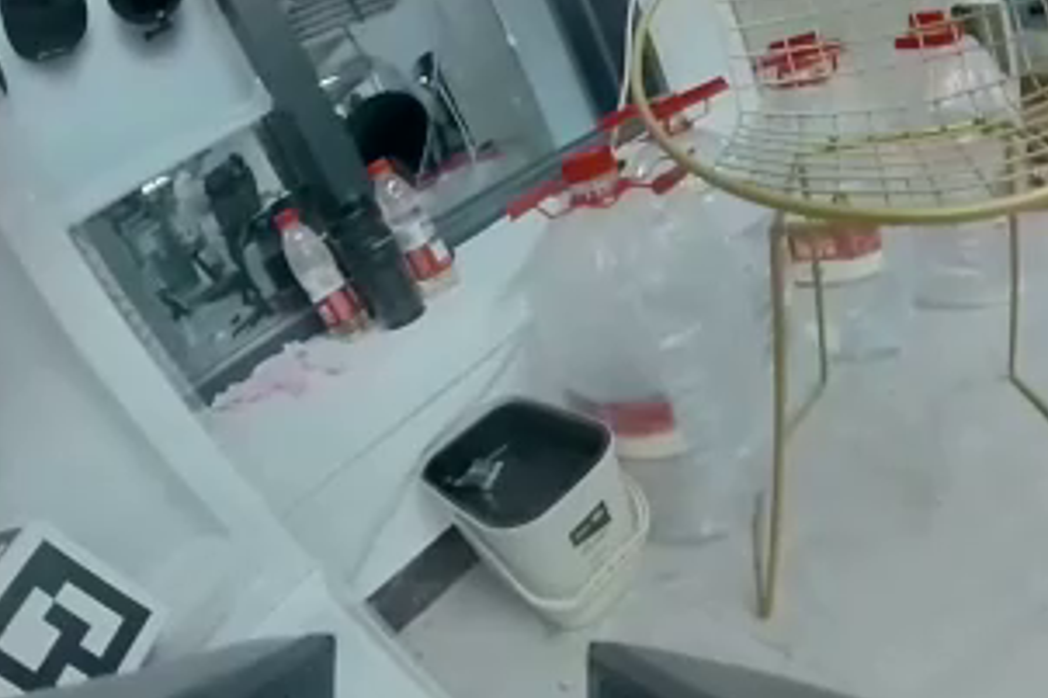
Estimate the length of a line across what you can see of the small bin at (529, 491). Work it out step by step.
Actual span ≈ 31.8 cm
Edge pixels: (479, 413), (620, 589)
Span in the image = sqrt((620 - 479)^2 + (589 - 413)^2) = 226 px
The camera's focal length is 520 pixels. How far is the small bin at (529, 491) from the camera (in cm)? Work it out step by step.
Depth = focal length * actual span / span in the image = 520 * 31.8 / 226 = 73.2 cm
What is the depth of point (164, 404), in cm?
27.5
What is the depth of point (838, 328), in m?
0.778
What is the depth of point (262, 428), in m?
0.680
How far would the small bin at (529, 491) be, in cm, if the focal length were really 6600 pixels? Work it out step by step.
Depth = focal length * actual span / span in the image = 6600 * 31.8 / 226 = 928.7 cm
